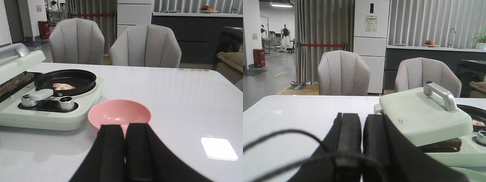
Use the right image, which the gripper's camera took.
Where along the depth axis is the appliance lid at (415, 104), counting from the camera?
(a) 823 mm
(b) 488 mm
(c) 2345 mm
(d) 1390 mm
(b) 488 mm
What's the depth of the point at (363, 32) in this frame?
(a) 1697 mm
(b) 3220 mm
(b) 3220 mm
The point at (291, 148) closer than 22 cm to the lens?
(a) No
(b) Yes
(a) No
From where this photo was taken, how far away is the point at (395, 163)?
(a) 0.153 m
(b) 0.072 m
(b) 0.072 m
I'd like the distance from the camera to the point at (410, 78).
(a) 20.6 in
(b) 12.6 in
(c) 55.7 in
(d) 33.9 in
(c) 55.7 in
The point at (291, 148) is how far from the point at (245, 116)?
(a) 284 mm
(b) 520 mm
(a) 284 mm
